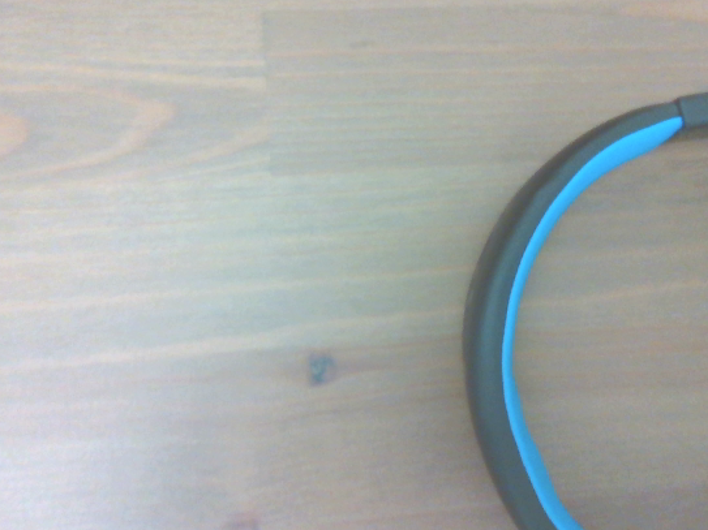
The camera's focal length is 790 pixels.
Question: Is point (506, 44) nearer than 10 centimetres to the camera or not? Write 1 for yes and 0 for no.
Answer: 0

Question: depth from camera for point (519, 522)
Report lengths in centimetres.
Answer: 19.1 centimetres

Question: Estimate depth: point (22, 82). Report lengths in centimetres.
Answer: 21.3 centimetres

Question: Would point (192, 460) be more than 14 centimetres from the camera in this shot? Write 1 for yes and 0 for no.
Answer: 1

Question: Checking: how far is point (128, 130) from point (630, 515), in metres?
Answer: 0.171 metres

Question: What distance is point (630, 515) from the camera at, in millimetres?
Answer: 216 millimetres

